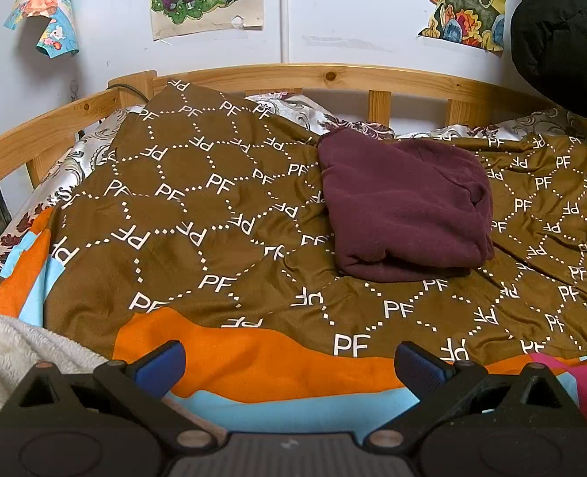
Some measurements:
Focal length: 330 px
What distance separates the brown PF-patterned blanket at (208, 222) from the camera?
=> around 372 millimetres
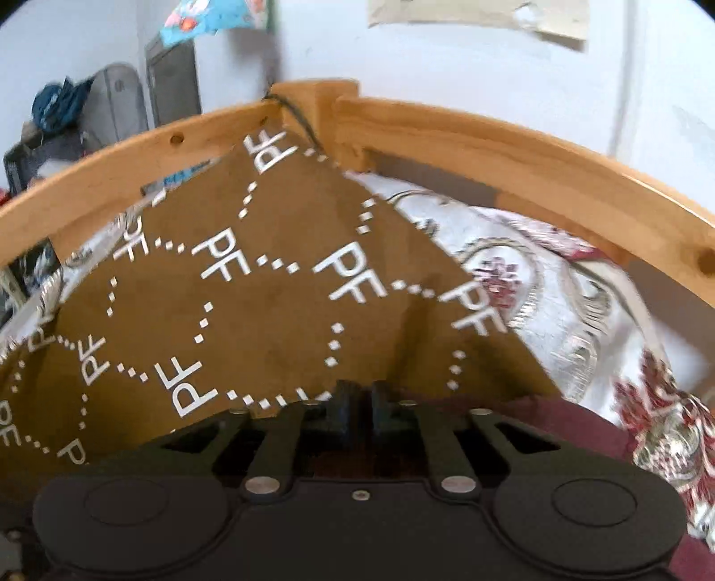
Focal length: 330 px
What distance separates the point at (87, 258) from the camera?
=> around 234 millimetres
